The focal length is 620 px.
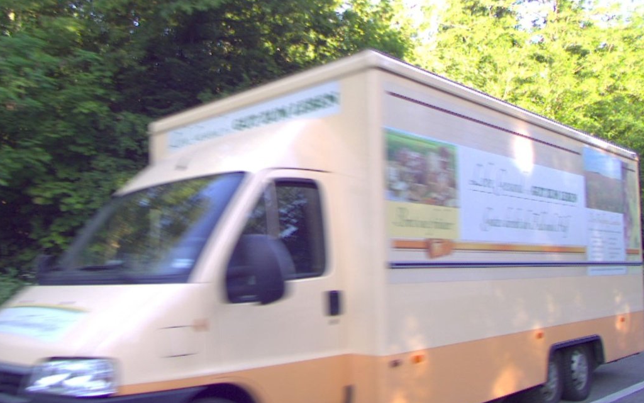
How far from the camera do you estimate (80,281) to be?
12.2ft

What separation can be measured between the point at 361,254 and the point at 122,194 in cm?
188

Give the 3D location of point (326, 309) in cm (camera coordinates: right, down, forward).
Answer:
(2, 66, 400)

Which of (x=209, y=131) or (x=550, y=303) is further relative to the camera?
(x=550, y=303)

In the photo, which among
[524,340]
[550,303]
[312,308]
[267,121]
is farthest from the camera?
[550,303]

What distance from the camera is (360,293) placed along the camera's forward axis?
13.8 feet

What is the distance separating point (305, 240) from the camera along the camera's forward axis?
15.2 ft

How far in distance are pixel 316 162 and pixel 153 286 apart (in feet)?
4.99

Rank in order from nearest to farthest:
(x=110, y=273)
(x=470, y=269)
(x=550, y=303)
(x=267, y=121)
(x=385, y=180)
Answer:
(x=110, y=273), (x=385, y=180), (x=267, y=121), (x=470, y=269), (x=550, y=303)

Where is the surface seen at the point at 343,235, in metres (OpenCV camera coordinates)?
(0.13, 0.23, 4.29)

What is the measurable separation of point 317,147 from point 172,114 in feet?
6.15

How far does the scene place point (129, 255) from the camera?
12.2 ft

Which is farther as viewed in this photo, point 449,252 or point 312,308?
point 449,252

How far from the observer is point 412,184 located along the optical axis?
4432 millimetres

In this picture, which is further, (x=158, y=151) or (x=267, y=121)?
(x=158, y=151)

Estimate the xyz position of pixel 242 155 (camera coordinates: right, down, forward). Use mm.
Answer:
(-518, -287, 4060)

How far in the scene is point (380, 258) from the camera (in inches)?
163

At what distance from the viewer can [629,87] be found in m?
35.5

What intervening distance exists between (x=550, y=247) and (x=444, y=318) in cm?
203

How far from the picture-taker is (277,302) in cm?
372

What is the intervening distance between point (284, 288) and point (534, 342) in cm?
292

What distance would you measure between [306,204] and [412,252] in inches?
32.3

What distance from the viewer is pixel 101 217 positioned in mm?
4696
